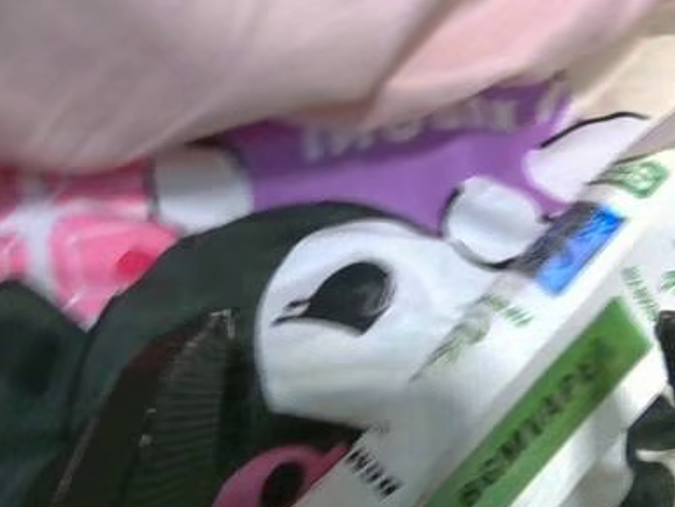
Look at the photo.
Find the depth of the white tube at (521,444). [mm] 132 millimetres.
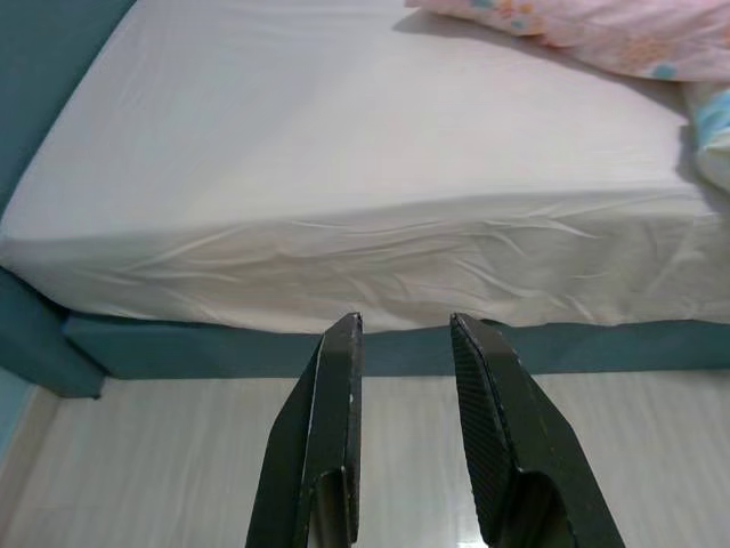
Find the depth of the shiny wood-look floor at (172,457). [mm] 810 millimetres.
